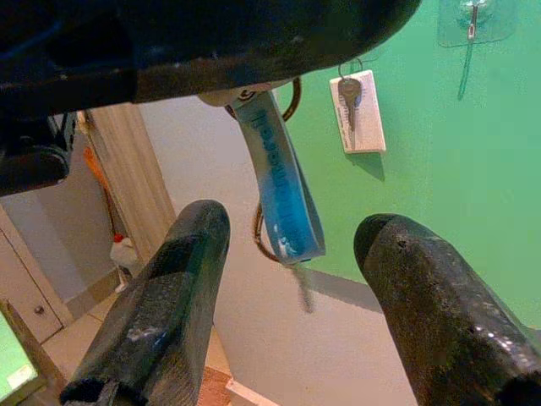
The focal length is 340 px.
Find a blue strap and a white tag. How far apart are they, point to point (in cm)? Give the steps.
Blue strap: pixel (292, 219), depth ≈ 10.2 cm
White tag: pixel (368, 137), depth ≈ 34.3 cm
Offset across the image ≈ 11.7 cm
Depth offset = 34.3 − 10.2 = 24.1 cm
Distance = √(offset across the image² + depth offset²) = √(11.7² + 24.1²) = 26.8 cm
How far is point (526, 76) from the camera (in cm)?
26.6
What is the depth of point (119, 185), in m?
0.988
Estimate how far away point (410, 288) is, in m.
0.074
